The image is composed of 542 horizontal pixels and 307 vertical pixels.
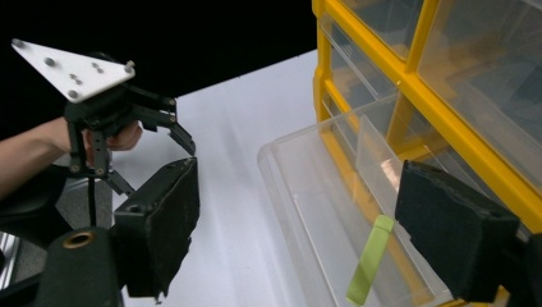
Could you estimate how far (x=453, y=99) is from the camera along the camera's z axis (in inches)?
5.95

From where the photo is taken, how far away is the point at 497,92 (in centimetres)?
12.7

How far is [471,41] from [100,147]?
0.318 meters

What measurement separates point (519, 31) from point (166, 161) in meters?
0.431

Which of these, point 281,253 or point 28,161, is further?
point 28,161

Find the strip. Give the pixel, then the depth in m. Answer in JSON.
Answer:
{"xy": [371, 260], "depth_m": 0.201}

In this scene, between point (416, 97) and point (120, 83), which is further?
point (120, 83)

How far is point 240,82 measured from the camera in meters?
0.527

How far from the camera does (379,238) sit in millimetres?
208

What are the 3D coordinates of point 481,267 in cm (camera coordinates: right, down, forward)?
(5.0, 2.7, 6.5)

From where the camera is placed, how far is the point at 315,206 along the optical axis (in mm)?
368

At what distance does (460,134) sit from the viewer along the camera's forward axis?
0.150 m

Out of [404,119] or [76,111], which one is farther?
[76,111]

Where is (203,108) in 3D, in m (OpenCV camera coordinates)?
(-0.120, -0.082, 0.502)

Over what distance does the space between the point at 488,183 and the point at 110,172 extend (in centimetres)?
30.9

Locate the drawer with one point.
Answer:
(301, 192)

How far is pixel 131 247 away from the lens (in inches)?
2.57

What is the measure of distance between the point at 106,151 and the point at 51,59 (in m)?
0.097

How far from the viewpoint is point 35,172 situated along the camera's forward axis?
0.389 m
